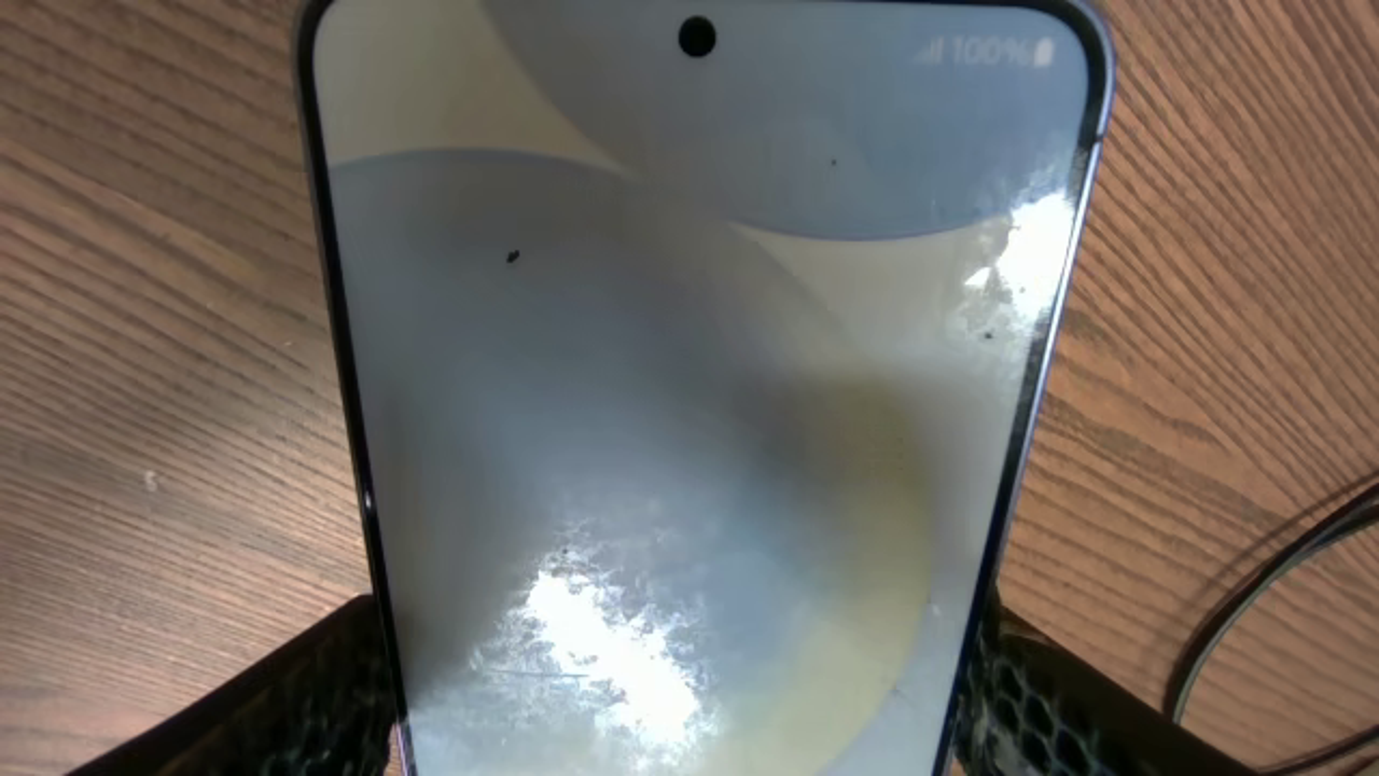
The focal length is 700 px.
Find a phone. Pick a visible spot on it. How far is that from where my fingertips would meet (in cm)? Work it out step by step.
Where the fingertips would meet: at (684, 637), depth ~ 9.5 cm
Phone: at (701, 216), depth ~ 6.6 cm
Ahead = object depth - fingertip depth = 6.6 - 9.5 = -2.9 cm
Right of the fingertips ~ 0.2 cm
Down from the fingertips ~ -5.0 cm
Distance = sqrt(ahead**2 + right**2 + down**2) = sqrt((-2.9)**2 + 0.2**2 + (-5.0)**2) = 5.8 cm
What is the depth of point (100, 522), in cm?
19.3
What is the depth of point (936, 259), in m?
0.068
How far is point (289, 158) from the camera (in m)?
0.157
